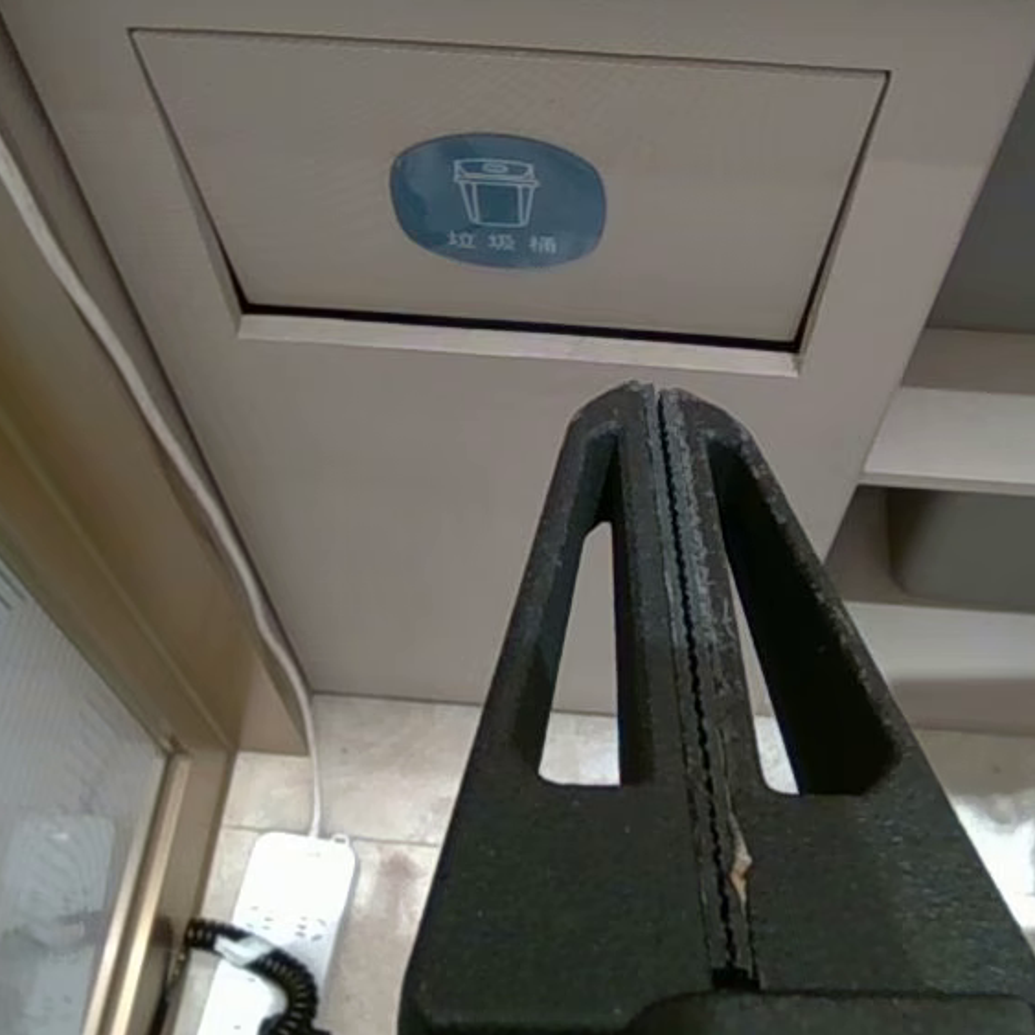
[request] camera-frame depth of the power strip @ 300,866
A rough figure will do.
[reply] roughly 1045 mm
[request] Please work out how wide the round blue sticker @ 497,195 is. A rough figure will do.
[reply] roughly 100 mm
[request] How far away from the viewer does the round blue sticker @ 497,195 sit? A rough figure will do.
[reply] roughly 560 mm
